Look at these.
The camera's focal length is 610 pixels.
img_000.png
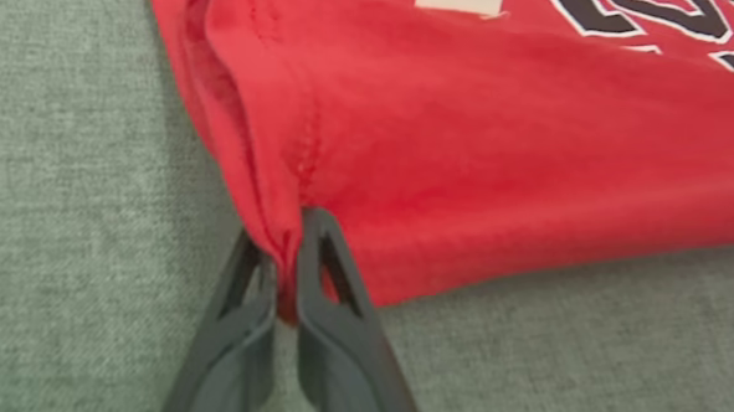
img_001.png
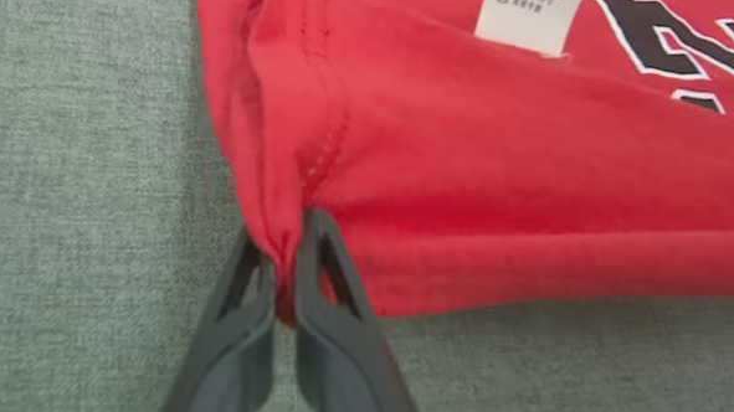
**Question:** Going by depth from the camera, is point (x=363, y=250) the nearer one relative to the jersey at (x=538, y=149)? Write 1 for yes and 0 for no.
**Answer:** 1

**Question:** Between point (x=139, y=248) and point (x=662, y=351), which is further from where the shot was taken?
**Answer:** point (x=662, y=351)

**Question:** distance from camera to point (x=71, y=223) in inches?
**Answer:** 4.6

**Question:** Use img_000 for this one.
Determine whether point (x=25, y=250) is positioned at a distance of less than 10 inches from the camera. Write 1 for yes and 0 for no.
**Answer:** 1

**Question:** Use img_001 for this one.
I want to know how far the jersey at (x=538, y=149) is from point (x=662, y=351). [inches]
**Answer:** 2.3

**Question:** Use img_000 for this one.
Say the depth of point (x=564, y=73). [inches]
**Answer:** 7.1

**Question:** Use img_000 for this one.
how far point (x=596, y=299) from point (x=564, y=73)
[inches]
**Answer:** 2.6

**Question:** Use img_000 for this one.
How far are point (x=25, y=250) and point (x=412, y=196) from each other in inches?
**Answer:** 3.1

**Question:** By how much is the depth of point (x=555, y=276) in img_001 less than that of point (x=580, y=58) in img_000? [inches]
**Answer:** 1.7

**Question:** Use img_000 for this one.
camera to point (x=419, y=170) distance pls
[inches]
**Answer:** 5.3

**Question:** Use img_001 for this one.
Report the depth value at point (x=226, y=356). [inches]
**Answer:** 2.8

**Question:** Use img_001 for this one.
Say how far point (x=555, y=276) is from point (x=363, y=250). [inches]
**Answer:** 1.8

